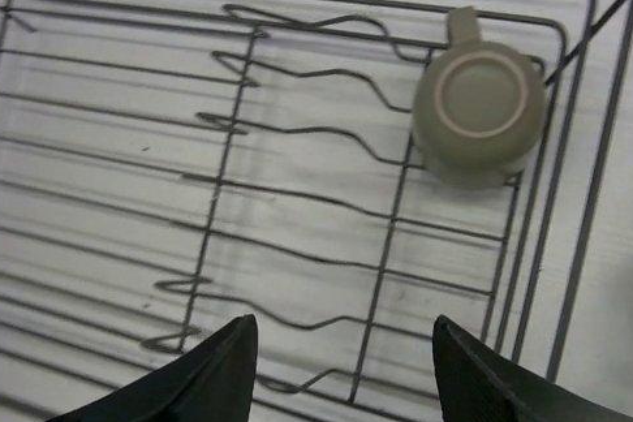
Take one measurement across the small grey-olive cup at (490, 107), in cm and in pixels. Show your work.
Real size ~ 5.8 cm
Edge pixels: (421, 78), (542, 130)
Size in pixels = sqrt((542 - 421)**2 + (130 - 78)**2) = 132 px
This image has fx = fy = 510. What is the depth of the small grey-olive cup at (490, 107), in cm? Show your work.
Depth = focal length * real size / size in pixels = 510 * 5.8 / 132 = 22.4 cm
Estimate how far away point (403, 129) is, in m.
0.30
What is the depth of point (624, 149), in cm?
27.7
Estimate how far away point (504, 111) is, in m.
0.22
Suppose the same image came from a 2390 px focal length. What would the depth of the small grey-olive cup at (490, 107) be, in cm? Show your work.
Depth = focal length * real size / size in pixels = 2390 * 5.8 / 132 = 105.0 cm
